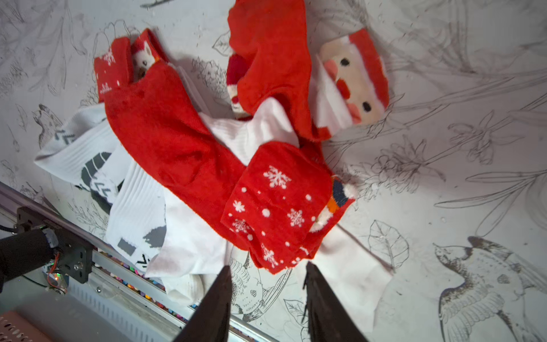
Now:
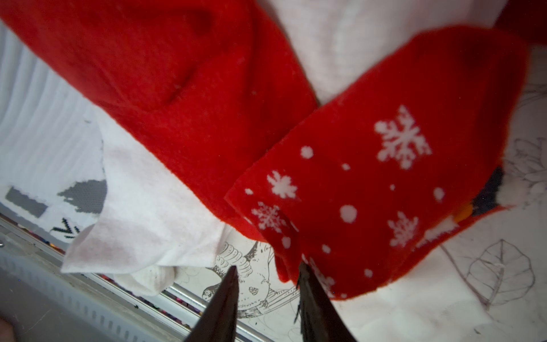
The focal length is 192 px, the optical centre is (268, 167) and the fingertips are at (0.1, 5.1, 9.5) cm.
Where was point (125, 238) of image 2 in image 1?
[175, 256]
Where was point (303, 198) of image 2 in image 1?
[247, 210]
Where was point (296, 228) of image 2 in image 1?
[253, 229]
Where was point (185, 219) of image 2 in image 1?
[204, 239]
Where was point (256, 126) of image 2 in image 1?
[225, 184]
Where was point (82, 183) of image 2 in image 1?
[154, 229]
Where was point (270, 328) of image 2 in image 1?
[270, 326]
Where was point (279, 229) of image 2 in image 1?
[245, 230]
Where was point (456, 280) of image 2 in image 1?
[364, 253]
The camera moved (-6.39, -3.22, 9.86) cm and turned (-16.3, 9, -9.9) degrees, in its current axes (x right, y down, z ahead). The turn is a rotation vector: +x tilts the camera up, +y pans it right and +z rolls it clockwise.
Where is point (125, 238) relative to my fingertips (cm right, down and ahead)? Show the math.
Match in image 1: (175, 256)
Lens distortion: small, but non-square pixels can throw off triangulation
Estimated depth ≈ 12.3 cm
Right of the camera ≈ -9.1 cm
Down from the camera ≈ 4.2 cm
Offset = (right, down, depth) - fingertips = (-9.1, 4.2, 12.3) - (0.1, 5.1, 9.5) = (-9.2, -0.9, 2.8) cm
Would the fingertips close on that exact spot? no
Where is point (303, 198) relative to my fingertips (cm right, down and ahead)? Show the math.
Match in image 1: (247, 210)
Lens distortion: small
With the camera's turn undone = (247, 210) rotated by (16.3, -9, 9.9) degrees = (214, 148)
Disparity in x = 214 - 303 = -89 px
Pixels from centre = 214 - 268 = -54 px
Depth = (focal length × move right - pixels from centre × move ahead) / disparity = (192 × (-6.39) - (-54) × 9.86) / (-89) = (-1226.88 - (-532.44)) / (-89) = -694.44 / (-89) = 7.8 cm
Right of the camera = (x - centre x) × depth / focal length = (303 - 268) × 7.8 / 192 = 1.4 cm
Down from the camera = (y - centre y) × depth / focal length = (198 - 167) × 7.8 / 192 = 1.3 cm
Offset = (right, down, depth) - fingertips = (1.4, 1.3, 7.8) - (0.1, 5.1, 9.5) = (1.3, -3.8, -1.7) cm
Would the fingertips close on that exact spot? no
